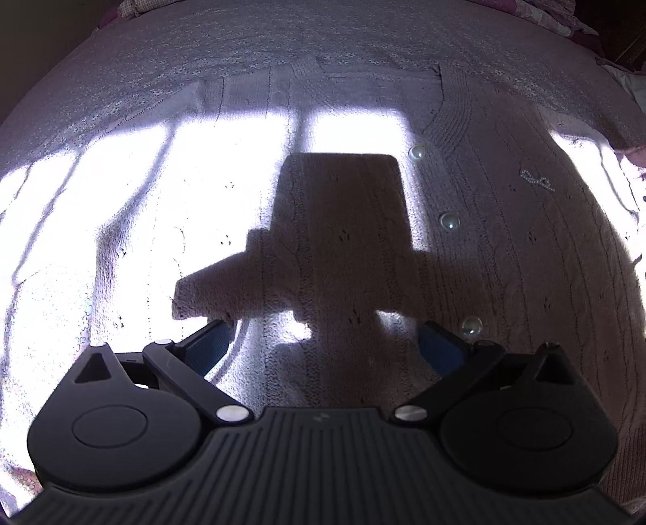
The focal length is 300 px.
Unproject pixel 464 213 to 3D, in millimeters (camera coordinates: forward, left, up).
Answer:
(190, -97, 28)

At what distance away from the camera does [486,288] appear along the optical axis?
16.5cm

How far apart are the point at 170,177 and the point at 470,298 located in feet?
0.738

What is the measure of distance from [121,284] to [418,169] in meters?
0.220

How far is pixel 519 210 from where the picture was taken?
19.4 centimetres

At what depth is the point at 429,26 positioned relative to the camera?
39.4cm

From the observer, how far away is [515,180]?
209mm

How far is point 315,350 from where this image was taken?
15.0 cm

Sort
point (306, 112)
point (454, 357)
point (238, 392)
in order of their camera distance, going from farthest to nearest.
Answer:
point (306, 112) → point (238, 392) → point (454, 357)

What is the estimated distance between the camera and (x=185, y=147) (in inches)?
8.71

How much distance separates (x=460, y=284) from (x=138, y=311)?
193 millimetres

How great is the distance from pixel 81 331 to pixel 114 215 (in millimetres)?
91

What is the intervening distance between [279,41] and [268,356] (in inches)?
15.17

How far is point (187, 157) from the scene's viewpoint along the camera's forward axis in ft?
0.706

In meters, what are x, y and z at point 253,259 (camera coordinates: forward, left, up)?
(0.174, 0.041, -0.002)

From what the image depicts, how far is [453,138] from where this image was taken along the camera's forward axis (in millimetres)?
229

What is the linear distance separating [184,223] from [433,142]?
200 mm

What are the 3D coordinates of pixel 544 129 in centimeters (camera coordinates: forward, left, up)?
(25.2, -24.9, 14.3)

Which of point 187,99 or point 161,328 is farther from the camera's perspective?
point 187,99

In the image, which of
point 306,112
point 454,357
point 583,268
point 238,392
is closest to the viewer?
point 454,357

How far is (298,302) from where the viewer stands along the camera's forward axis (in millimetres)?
162

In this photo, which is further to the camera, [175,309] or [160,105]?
[160,105]

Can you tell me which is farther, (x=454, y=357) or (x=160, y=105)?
(x=160, y=105)
